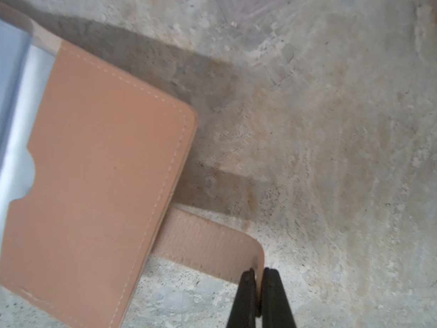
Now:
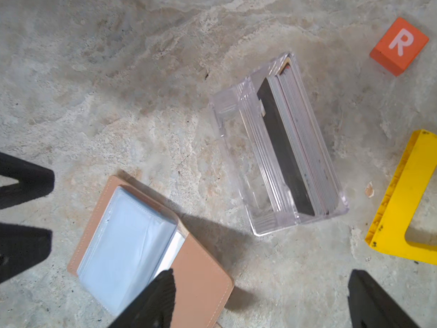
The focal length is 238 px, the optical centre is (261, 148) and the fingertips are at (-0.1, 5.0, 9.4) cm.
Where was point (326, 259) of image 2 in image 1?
[378, 70]
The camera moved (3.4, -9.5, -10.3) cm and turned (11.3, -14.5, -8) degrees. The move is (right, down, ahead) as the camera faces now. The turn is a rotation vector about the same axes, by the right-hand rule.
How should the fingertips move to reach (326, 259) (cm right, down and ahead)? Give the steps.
In image 1: (378, 70)
Lens distortion: small
With the camera's turn undone = (378, 70) rotated by (-11.3, 14.5, 8) degrees = (467, 134)
Disparity in x = 467 − 326 = 141 px
Pixels from centre = 467 − 261 = 206 px
Depth = (focal length × move right − pixels from centre × move ahead) / disparity = (238 × 3.4 − 206 × (-10.3)) / 141 = (809.2 − (-2121.8)) / 141 = 2931 / 141 = 20.8 cm
Right of the camera ≈ 5.8 cm
Down from the camera ≈ 9.1 cm
From the fingertips = (right, down, depth) − fingertips = (5.8, 9.1, 20.8) − (-0.1, 5.0, 9.4) = (5.9, 4.1, 11.4) cm
Between the fingers? no
